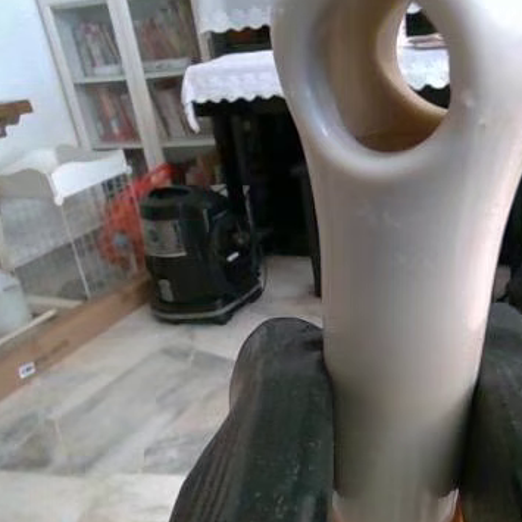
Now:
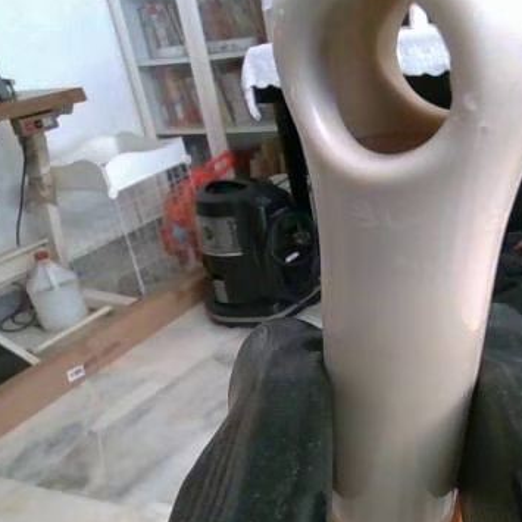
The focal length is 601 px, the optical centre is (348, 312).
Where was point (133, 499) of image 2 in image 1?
[96, 472]
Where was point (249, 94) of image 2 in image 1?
[188, 109]
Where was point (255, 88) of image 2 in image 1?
[194, 103]
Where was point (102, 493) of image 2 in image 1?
[65, 470]
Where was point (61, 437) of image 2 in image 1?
[17, 426]
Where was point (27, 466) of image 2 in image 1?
out of view
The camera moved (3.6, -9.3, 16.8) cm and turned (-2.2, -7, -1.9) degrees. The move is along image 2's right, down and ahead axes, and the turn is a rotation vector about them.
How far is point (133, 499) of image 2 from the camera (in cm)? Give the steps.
Match in image 1: (96, 472)
Lens distortion: small
With the camera's turn undone = (96, 472) rotated by (2.2, 7, 1.9) degrees = (176, 435)
Parallax in y = 435 − 499 = -64 px
Pixels from centre = 435 − 312 = 123 px
Depth = (focal length × move down − pixels from centre × move ahead) / parallax = (601 × (-9.3) − 123 × 16.8) / (-64) = (-5589.3 − 2066.4) / (-64) = -7655.7 / (-64) = 119.6 cm
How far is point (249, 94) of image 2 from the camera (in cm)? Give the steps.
Match in image 1: (188, 109)
Lens distortion: small
With the camera's turn undone = (188, 109) rotated by (2.2, 7, 1.9) degrees = (270, 84)
Parallax in x = 270 − 249 = 21 px
Pixels from centre = 270 − 348 = -78 px
Depth = (focal length × move right − pixels from centre × move ahead) / parallax = (601 × 3.6 − (-78) × 16.8) / 21 = (2163.6 − (-1310.4)) / 21 = 3474 / 21 = 165.4 cm
